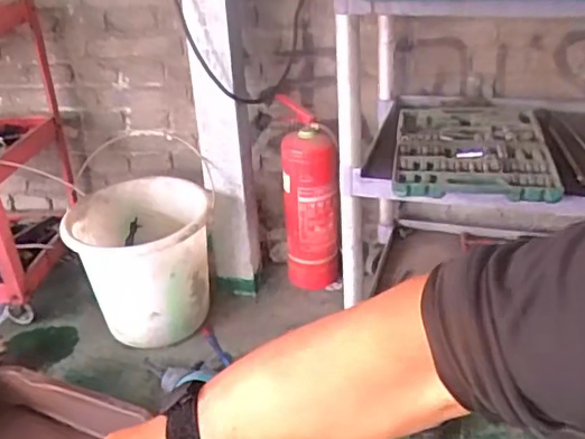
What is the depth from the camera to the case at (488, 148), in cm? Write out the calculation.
Edges: (392, 173), (561, 180)
Actual size across the line of sight ≈ 33.3 cm
Size in the image = √((561 − 392)² + (180 − 173)²) = 169 px
Focal length ≈ 630 px
Depth = focal length × actual size / size in the image = 630 × 33.3 / 169 = 124.1 cm
